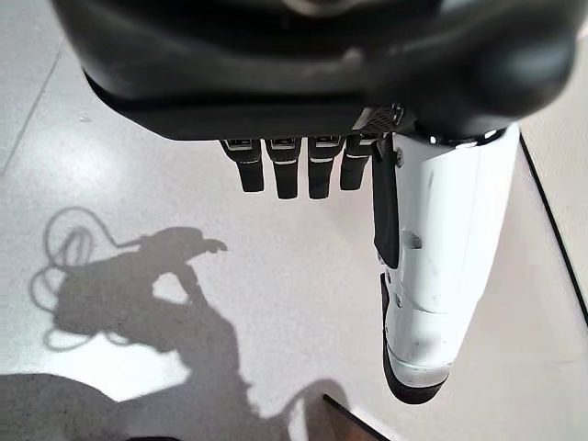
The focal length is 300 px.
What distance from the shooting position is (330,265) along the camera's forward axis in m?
0.744

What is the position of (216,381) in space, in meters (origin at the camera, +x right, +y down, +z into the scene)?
(-0.152, 0.294, 0.521)

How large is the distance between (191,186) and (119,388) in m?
0.374

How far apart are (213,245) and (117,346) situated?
229mm

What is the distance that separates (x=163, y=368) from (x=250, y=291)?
7.76 inches

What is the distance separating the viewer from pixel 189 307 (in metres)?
0.544

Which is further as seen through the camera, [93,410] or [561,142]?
[561,142]

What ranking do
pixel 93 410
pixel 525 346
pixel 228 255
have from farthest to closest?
pixel 525 346
pixel 228 255
pixel 93 410

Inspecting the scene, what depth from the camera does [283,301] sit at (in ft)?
2.106

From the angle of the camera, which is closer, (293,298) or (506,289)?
(293,298)

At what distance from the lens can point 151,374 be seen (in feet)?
1.582

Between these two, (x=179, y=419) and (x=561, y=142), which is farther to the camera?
(x=561, y=142)

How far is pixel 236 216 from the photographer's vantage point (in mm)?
652

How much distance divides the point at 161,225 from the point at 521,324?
118.7 cm

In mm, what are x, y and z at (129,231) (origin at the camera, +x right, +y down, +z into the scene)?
(-315, 32, 538)

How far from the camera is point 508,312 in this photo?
1016 millimetres

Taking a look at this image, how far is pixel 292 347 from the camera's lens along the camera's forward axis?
0.613 metres

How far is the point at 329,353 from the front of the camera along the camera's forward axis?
65.0cm

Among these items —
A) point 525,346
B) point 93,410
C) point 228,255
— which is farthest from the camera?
point 525,346

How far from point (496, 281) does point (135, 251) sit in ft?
3.703

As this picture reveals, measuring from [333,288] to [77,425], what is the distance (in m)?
0.516

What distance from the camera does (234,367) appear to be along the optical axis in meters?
0.545

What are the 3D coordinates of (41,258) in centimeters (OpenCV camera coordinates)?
(-41.5, 7.0, 46.8)
